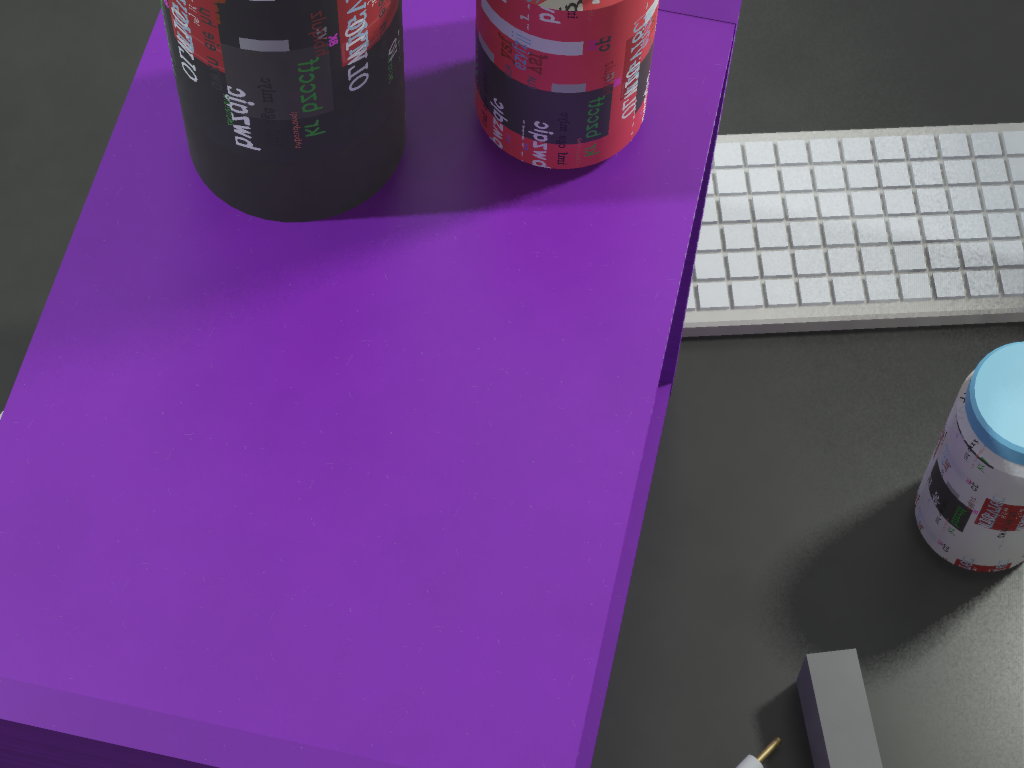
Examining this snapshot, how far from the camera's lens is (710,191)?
3.956 ft

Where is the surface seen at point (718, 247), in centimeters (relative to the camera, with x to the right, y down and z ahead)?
(11.6, -7.7, 118.7)

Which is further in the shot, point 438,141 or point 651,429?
point 651,429

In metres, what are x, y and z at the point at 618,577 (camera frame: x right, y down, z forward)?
(0.055, 0.100, 1.088)

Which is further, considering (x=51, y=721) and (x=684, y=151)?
(x=684, y=151)

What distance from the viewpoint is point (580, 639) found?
2.436 feet

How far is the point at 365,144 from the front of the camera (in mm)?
802

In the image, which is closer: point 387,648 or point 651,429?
point 387,648

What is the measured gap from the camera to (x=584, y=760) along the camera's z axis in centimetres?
103.9

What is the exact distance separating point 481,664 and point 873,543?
431mm

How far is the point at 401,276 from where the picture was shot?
815mm

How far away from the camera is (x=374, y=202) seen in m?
0.83

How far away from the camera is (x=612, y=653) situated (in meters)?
1.07

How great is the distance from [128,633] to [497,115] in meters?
0.25

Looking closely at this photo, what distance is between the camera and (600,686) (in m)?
1.06

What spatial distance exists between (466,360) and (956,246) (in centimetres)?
48.5

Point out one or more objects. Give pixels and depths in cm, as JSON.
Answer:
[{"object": "keyboard", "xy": [861, 230], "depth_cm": 119.5}]
